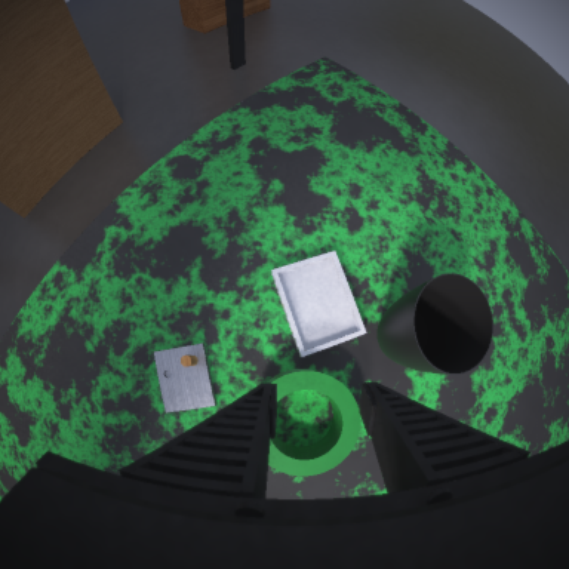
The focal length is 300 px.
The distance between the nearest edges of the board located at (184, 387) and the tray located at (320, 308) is 10 cm.
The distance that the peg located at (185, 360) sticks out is 3 cm.
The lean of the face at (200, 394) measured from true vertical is 90°.
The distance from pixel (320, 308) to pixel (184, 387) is 18 cm.
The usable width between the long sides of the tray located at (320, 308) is 7 cm.
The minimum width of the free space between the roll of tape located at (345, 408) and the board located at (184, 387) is 4 cm.
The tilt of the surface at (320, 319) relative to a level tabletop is 0°.
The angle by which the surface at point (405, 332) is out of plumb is 1°.
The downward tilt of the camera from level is 76°.
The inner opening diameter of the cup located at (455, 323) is 9 cm.
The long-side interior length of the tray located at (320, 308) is 9 cm.
